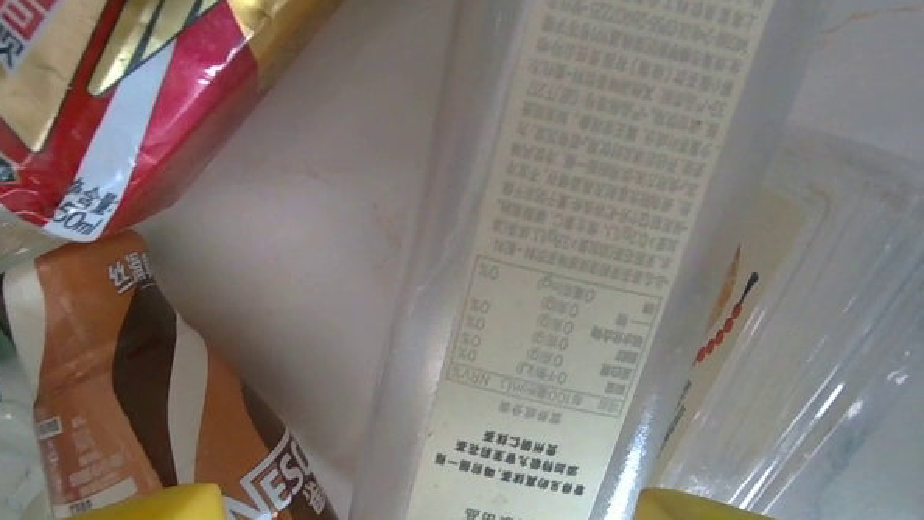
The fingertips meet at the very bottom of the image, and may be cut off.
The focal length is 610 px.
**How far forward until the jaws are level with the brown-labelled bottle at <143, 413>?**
3.4 cm from the fingertips.

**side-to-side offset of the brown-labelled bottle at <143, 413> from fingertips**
Just about 6.0 cm left.

